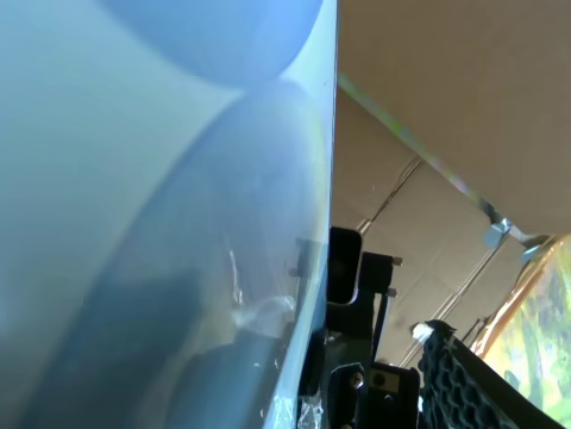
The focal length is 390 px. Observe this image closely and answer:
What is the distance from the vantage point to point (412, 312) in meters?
1.002

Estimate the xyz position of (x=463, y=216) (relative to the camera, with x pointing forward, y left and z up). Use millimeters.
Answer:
(1003, -477, -5)

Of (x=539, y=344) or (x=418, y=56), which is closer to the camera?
(x=418, y=56)

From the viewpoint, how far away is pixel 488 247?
1003mm

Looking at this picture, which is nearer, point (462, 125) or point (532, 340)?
point (462, 125)

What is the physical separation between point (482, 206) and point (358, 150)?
1.201ft

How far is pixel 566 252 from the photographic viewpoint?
3.287ft

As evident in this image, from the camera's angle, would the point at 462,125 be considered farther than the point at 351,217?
No

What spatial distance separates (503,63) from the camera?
519 mm

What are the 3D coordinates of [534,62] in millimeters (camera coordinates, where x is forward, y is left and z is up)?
(478, -325, 198)

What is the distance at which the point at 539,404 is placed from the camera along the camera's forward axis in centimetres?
100.0

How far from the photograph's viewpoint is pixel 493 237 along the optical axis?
1003mm

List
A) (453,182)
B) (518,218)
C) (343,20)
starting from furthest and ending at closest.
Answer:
(453,182), (518,218), (343,20)

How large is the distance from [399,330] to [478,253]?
29.9 centimetres

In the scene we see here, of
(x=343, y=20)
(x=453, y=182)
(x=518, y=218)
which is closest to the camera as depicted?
(x=343, y=20)

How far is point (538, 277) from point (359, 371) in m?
1.070

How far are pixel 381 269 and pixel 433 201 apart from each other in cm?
86.0

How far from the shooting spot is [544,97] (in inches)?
20.32

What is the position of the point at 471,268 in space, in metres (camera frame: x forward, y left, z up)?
(1.003, -0.501, -0.146)

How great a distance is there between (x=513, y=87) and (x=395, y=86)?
27.8 centimetres

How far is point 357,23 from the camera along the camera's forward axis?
686 millimetres

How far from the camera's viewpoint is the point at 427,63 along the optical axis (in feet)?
2.104

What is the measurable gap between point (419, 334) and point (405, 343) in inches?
1.80
